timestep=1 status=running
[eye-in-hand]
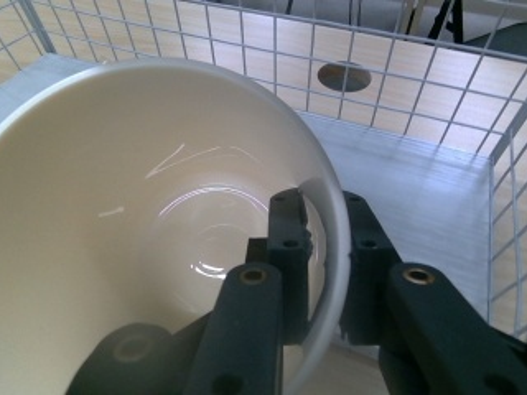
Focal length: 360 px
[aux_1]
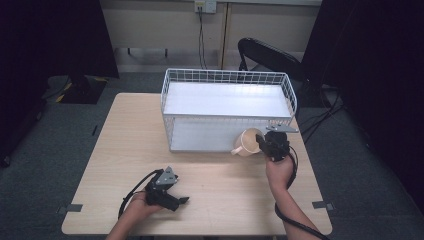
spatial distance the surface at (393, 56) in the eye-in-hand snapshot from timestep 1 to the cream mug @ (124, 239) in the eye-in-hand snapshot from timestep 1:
0.306 metres.
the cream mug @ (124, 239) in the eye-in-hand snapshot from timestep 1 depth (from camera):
0.170 metres.
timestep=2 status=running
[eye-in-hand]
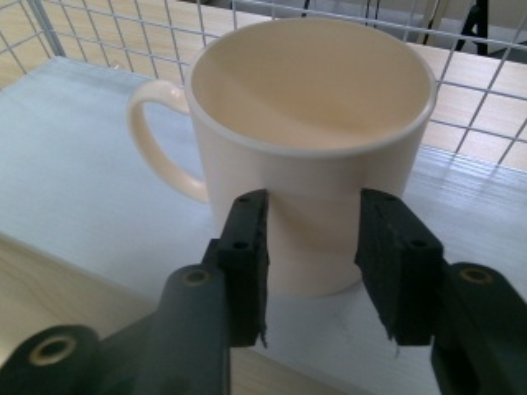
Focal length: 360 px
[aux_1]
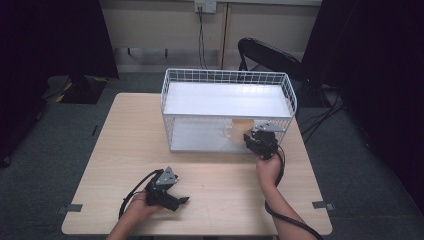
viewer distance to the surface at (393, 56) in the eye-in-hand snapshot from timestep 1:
0.346 metres.
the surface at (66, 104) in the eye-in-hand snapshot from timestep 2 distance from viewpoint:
0.275 metres.
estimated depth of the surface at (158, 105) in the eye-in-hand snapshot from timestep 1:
0.132 metres.
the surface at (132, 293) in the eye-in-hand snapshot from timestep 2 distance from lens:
0.177 metres.
